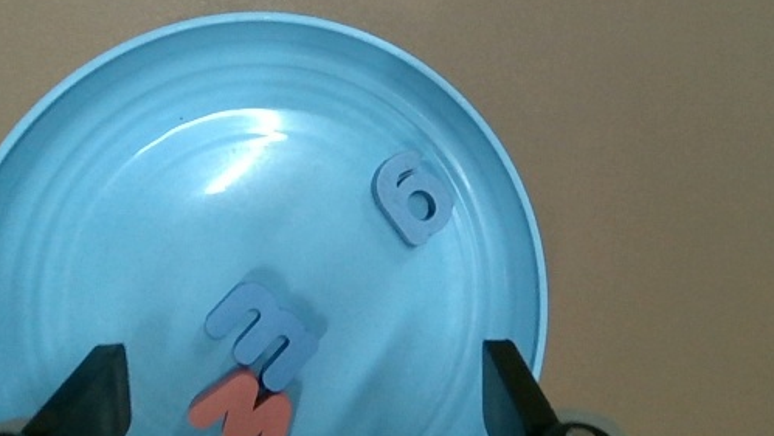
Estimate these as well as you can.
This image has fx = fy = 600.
**Question:** Does the extended centerline of the gripper come within 1 inch of the blue plate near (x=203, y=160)? True or false?
**Answer:** False.

**Question:** Fingertips: closer than 4 inches to the red letter? True or false?
**Answer:** True.

**Question:** Is the blue plate beyond where the jaws end up after a 1 inch advance along their pointing direction? True or false?
**Answer:** True.

